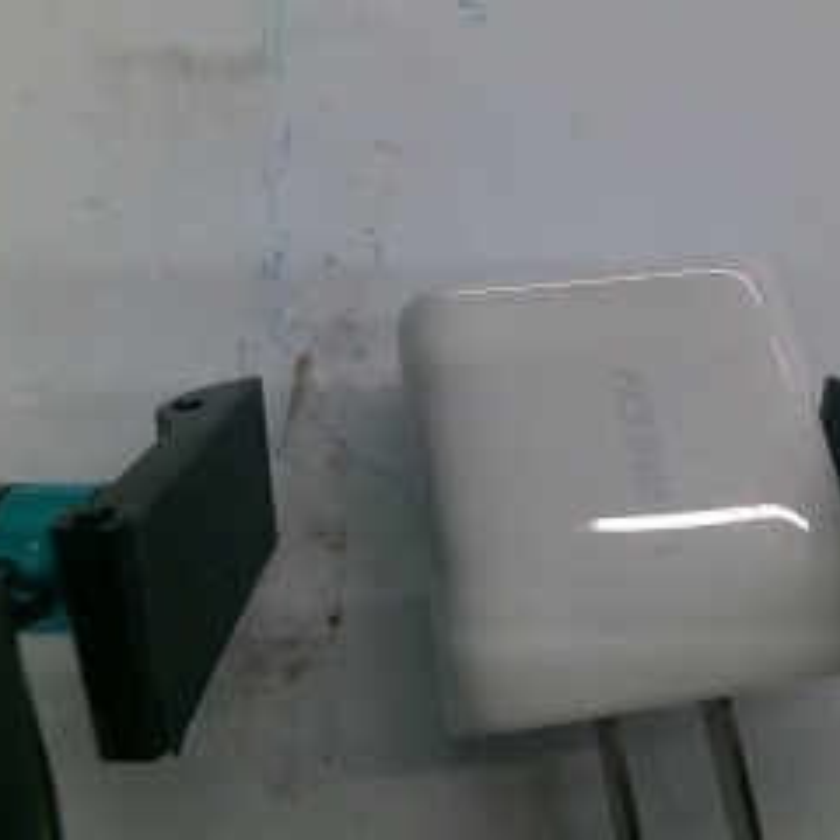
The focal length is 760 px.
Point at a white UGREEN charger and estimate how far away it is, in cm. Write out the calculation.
Pixel: (649, 579)
Edges: (609, 279), (670, 702)
Size in the image = sqrt((670 - 609)^2 + (702 - 279)^2) = 427 px
Actual size: about 4.6 cm
Distance from the camera = focal length * actual size / size in the image = 760 * 4.6 / 427 = 8.2 cm
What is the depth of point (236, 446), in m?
0.09
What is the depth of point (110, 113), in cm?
12.7
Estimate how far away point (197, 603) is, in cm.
7.3
